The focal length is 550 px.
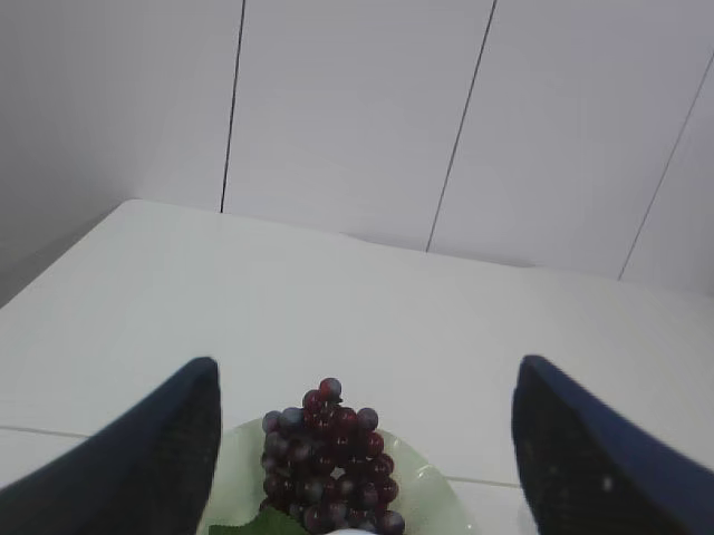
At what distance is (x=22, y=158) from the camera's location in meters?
0.95

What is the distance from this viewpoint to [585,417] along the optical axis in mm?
90

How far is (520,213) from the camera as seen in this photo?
3.335 ft

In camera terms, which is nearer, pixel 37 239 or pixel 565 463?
pixel 565 463

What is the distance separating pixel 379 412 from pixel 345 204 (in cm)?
50.3

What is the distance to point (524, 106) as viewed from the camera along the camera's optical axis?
3.052ft

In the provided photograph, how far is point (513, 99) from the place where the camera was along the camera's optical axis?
925 millimetres

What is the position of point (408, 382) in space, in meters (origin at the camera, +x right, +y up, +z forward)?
(0.059, -0.155, 0.633)

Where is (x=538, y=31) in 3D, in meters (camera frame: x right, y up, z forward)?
(0.288, 0.346, 0.880)

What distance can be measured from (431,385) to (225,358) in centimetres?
23.6

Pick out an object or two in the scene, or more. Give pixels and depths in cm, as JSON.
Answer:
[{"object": "grapes", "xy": [334, 458], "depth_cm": 38.7}]

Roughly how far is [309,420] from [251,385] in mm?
206

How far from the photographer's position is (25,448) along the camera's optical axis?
44.7 centimetres

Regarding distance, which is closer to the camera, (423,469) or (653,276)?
(423,469)

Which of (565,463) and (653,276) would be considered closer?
(565,463)

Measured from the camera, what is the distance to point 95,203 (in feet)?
3.27

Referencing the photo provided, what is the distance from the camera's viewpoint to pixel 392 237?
1.03 m

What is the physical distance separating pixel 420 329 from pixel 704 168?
2.074 ft
